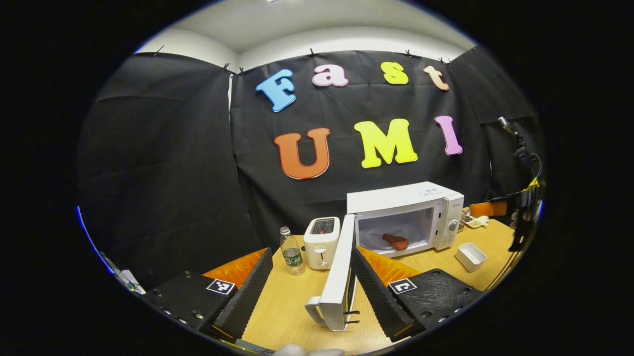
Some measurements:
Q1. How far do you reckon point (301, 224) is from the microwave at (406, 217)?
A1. 21.2 in

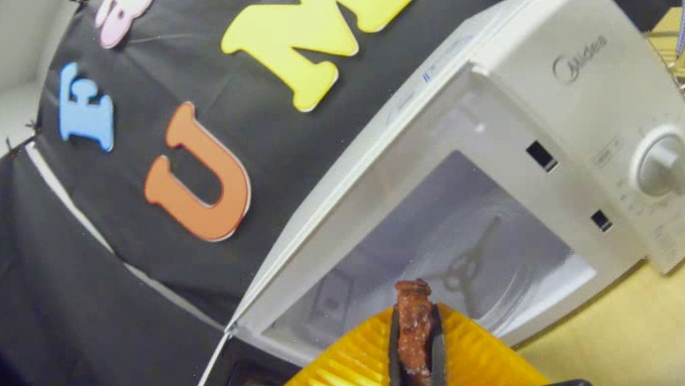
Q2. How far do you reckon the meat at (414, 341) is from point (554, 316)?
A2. 8.7 in

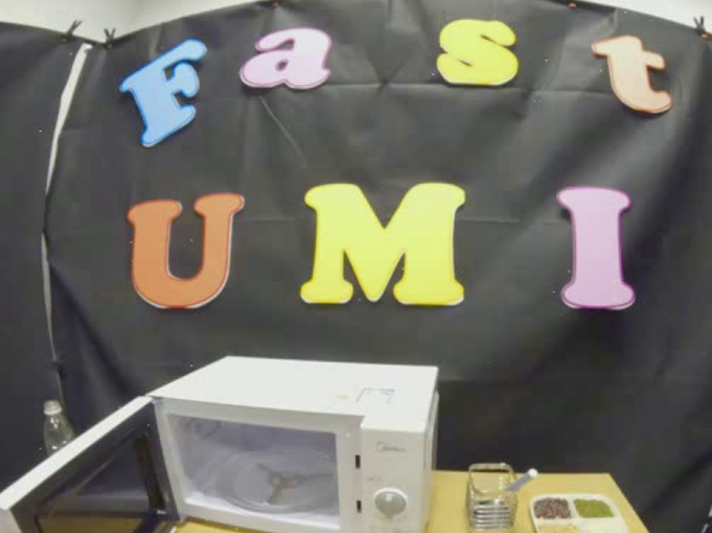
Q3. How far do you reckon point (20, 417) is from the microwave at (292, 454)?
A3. 27.4 in

